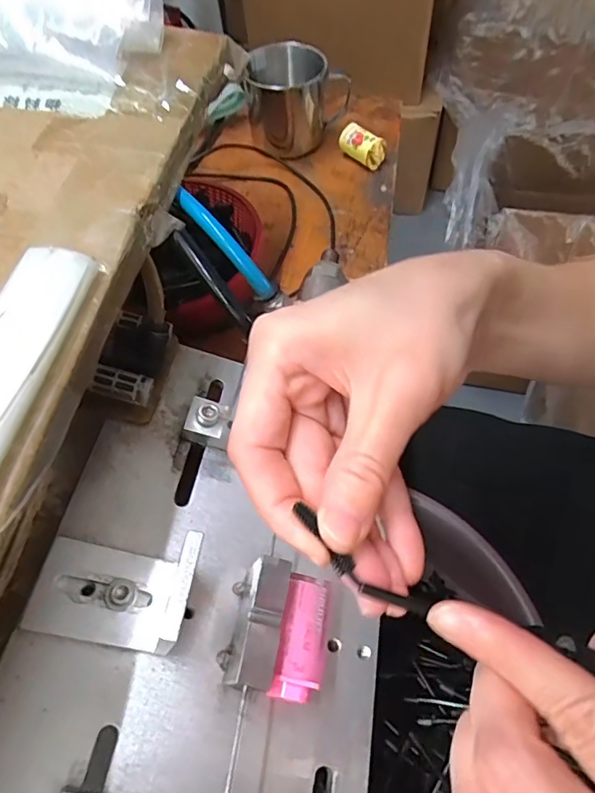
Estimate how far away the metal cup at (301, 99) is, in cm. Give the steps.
Edge pixels: (296, 40), (296, 159)
Real size ≈ 10.6 cm
Size in pixels = 159 − 40 = 119 px
Focal length ≈ 510 px
Distance = focal length × real size ÷ size in pixels = 510 × 10.6 ÷ 119 = 45.4 cm
